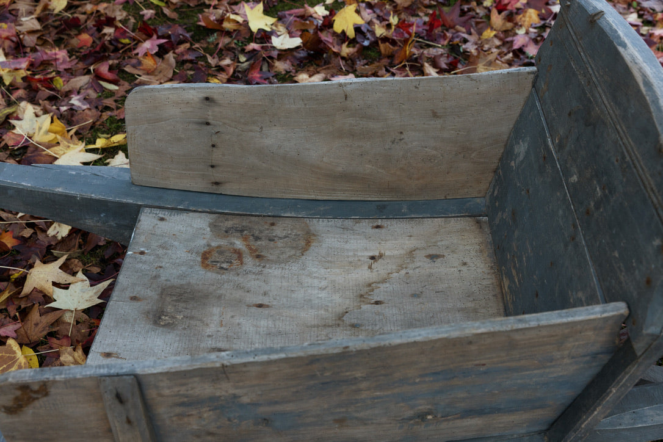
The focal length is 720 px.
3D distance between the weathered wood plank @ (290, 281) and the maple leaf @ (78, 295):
402mm
